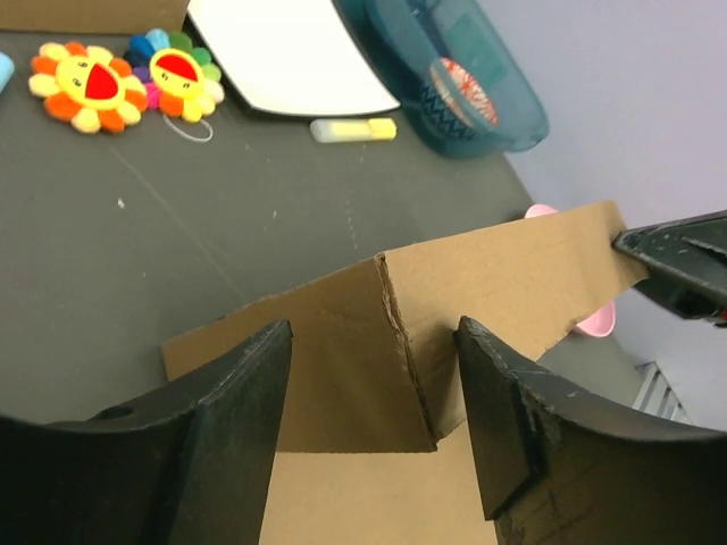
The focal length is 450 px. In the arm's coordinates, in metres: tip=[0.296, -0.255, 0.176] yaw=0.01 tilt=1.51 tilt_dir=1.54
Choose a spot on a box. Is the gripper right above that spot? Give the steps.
Box: pixel (375, 386)
Going straight down, the gripper lands at: (372, 330)
Error right in the image ≈ 0.001 m
Error up in the image ≈ -0.020 m
Image right, in the arm's axes = (cos(yaw), sin(yaw)) = (cos(0.01), sin(0.01)) = (1.000, 0.010)
Image up, in the arm's axes = (-sin(yaw), cos(yaw)) = (-0.010, 1.000)
Move = error right × image right + error up × image up = 0.001 × (1.000, 0.010) + (-0.020) × (-0.010, 1.000) = (0.001, -0.020) m
Goal = tip + move = (0.296, -0.255) + (0.001, -0.020) = (0.297, -0.275) m
Distance to move = √(0.001² + (-0.020)²) = 0.02002 m
Lined up (within 0.02 m)? 0.02002 ≥ 0.02, so no
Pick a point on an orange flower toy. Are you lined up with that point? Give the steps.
Orange flower toy: pixel (89, 87)
Going straight down, the gripper lands at: (372, 330)
Error right in the image ≈ -0.134 m
Error up in the image ≈ 0.190 m
Image right, in the arm's axes = (cos(yaw), sin(yaw)) = (cos(0.01), sin(0.01)) = (1.000, 0.010)
Image up, in the arm's axes = (-sin(yaw), cos(yaw)) = (-0.010, 1.000)
Move = error right × image right + error up × image up = -0.134 × (1.000, 0.010) + 0.190 × (-0.010, 1.000) = (-0.136, 0.189) m
Goal = tip + move = (0.296, -0.255) + (-0.136, 0.189) = (0.160, -0.066) m
Distance to move = √((-0.136)² + 0.189²) = 0.233 m
Lined up (within 0.02 m)? 0.233 ≥ 0.02, so no
